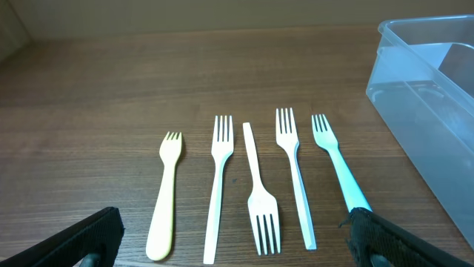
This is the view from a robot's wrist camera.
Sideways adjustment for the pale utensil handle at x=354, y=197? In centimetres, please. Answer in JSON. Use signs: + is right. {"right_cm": 11.6}
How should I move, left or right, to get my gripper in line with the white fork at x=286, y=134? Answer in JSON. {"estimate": "right"}
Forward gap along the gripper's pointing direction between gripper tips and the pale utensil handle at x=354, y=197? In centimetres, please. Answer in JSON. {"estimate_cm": 11.3}
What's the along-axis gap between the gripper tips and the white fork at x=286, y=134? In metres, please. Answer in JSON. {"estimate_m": 0.203}
